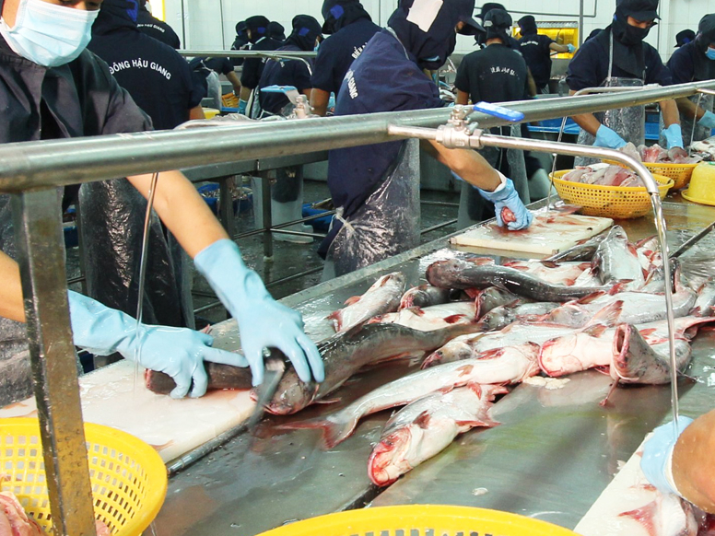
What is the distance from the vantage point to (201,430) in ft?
7.63

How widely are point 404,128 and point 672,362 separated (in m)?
0.78

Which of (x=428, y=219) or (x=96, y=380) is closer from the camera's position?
(x=96, y=380)

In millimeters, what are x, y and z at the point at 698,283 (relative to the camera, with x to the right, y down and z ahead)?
(1439, 63, 3621)

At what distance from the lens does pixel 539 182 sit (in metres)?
8.41

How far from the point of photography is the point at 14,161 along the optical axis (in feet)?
3.73

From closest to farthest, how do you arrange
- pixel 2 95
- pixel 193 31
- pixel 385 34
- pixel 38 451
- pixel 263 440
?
pixel 38 451 < pixel 263 440 < pixel 2 95 < pixel 385 34 < pixel 193 31

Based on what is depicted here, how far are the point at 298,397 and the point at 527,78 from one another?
6048 millimetres

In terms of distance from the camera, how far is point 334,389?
260cm

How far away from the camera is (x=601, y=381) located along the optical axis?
264 cm

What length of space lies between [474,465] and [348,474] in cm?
31

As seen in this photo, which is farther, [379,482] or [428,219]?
[428,219]

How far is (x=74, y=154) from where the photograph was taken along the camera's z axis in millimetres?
1205

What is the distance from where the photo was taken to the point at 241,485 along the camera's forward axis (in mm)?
2111

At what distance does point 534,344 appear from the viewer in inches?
109

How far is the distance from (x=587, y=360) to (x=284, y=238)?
24.7 ft

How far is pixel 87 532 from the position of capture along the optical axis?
1.27 metres

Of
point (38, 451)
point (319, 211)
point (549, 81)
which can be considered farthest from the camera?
point (549, 81)

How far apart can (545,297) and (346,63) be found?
13.8 ft

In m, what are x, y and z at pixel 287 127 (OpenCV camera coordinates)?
(-0.11, -0.23, 1.52)

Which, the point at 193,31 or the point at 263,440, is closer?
the point at 263,440

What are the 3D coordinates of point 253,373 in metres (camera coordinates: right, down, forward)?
(-0.27, 0.29, 2.48)

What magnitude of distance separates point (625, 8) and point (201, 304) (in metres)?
4.43
